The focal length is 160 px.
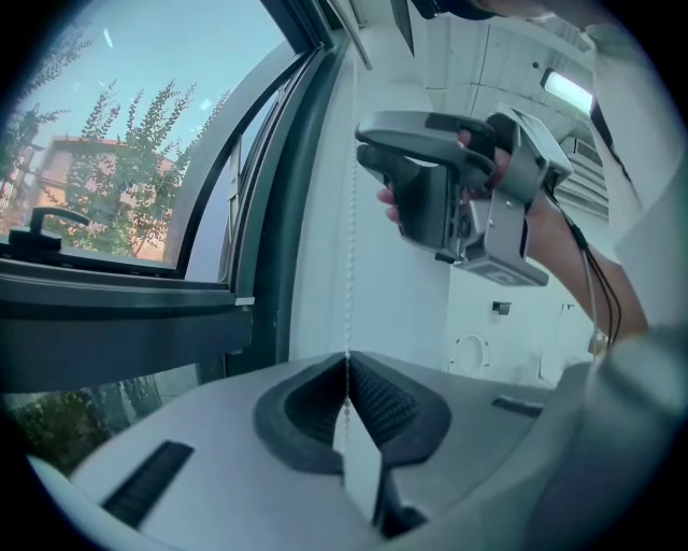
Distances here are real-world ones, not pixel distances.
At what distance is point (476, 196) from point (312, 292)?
0.234m

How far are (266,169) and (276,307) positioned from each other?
214 millimetres

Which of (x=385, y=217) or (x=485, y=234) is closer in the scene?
(x=485, y=234)

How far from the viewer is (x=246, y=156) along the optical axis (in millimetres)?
270

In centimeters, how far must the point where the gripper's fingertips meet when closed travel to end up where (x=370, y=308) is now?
11.6

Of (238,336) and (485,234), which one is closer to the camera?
(485,234)

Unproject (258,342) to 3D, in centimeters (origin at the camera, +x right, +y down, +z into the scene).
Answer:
(-13.8, 11.0, 23.1)

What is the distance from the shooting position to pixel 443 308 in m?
0.193

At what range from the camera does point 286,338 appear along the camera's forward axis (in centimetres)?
24.3

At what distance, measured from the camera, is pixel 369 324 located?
22.1 cm

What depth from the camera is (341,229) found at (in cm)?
24.6

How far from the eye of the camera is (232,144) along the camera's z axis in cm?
27.1

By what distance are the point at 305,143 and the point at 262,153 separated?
3.28 inches

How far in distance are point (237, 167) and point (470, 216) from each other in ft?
1.273

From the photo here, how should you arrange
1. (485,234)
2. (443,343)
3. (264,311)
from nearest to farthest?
(485,234) < (443,343) < (264,311)

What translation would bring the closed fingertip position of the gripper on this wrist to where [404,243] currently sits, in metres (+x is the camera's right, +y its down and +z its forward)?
(0.075, -0.096, 0.105)

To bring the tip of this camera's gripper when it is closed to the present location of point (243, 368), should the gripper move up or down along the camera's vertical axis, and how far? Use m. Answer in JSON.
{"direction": "down", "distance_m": 0.116}

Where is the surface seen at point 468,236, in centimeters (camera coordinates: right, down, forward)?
(8.7, -2.7, 9.7)

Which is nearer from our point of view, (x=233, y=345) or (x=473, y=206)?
(x=473, y=206)

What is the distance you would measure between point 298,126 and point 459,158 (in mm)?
324

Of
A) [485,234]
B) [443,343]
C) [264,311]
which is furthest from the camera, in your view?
[264,311]

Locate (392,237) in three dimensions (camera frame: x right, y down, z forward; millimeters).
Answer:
(68, -52, 220)

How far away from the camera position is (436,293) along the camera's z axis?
0.197 m

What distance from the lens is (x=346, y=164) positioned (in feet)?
0.829

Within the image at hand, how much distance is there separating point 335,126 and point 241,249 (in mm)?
311

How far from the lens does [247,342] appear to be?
0.754ft

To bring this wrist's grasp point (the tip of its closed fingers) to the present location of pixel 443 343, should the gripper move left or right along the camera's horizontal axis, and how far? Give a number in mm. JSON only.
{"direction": "right", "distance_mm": 125}
